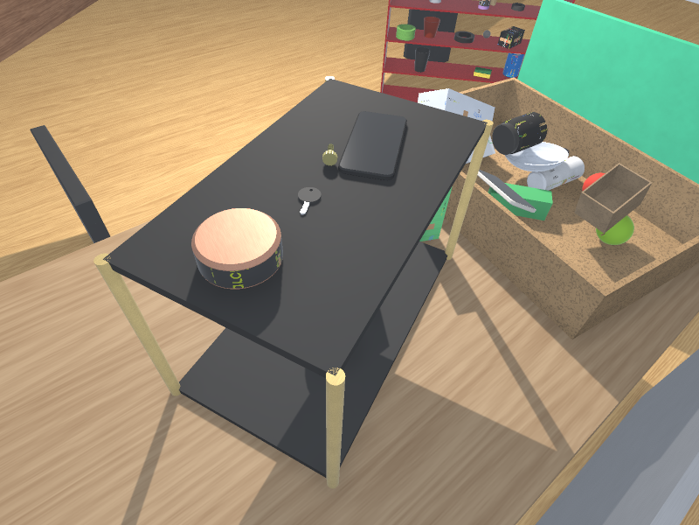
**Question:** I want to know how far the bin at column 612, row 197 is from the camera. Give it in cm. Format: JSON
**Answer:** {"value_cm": 87.8}

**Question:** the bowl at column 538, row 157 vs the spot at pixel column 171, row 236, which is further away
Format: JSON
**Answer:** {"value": "bowl at column 538, row 157"}

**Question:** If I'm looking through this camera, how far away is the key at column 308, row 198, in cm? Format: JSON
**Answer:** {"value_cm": 51.1}

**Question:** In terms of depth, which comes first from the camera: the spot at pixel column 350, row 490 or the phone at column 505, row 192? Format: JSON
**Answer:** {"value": "spot at pixel column 350, row 490"}

